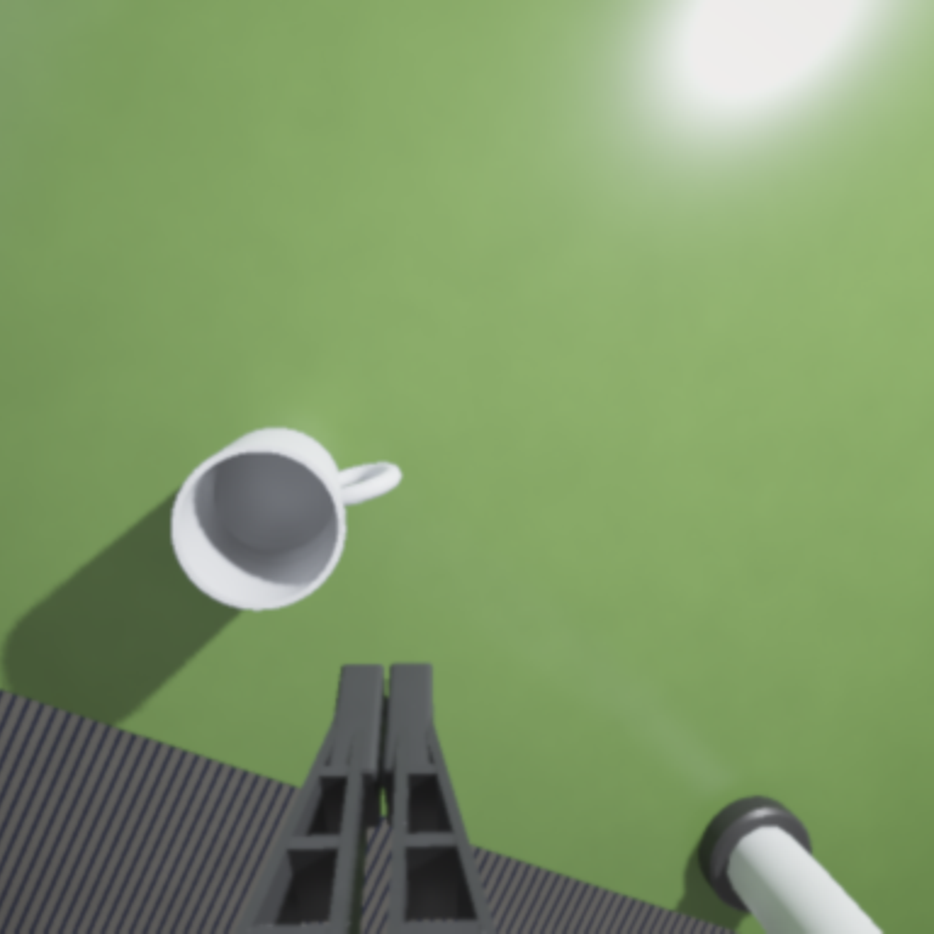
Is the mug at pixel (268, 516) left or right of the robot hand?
left
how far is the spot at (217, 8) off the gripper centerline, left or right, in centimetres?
That's 11.9cm to the left.
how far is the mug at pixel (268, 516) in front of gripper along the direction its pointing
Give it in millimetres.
Around 284mm forward.
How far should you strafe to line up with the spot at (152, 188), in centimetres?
Roughly 16.3cm to the left for the spot at (152, 188).
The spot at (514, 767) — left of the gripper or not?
no
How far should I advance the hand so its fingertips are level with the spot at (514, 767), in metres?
0.237m.
